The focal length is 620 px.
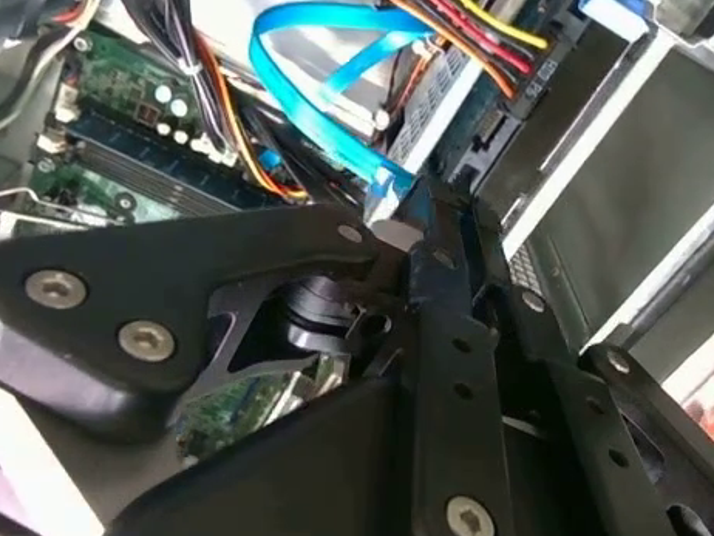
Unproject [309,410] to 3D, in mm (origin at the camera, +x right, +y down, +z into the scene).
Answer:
(-6, 18, 79)

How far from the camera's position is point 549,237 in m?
0.305

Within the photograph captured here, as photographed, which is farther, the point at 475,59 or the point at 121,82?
the point at 121,82

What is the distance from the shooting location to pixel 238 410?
0.424 metres

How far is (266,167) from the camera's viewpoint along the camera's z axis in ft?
0.948

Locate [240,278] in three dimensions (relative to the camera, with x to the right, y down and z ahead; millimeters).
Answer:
(-17, 2, 90)

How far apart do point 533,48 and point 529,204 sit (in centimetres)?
4.7

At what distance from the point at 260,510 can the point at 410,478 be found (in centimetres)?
1.6

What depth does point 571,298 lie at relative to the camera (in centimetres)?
26.1

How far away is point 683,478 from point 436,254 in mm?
58

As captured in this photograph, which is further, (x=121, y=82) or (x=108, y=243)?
(x=121, y=82)

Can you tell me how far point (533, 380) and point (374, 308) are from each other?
0.030 meters

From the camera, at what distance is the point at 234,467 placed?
0.219ft

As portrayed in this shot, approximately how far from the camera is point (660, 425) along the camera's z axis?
0.101 m

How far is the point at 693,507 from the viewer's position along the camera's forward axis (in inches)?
3.70

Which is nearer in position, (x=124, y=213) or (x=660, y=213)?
(x=660, y=213)

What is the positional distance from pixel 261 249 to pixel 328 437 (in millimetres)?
34

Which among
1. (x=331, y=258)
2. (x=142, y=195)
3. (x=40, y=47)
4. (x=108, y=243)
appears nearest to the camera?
(x=108, y=243)

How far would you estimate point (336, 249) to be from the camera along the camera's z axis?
0.106m

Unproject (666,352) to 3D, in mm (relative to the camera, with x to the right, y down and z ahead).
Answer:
(97, 27, 184)

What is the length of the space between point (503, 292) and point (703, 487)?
50mm

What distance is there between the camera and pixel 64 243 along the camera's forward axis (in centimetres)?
8.0

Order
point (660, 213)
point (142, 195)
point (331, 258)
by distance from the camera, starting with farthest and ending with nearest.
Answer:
point (142, 195), point (660, 213), point (331, 258)
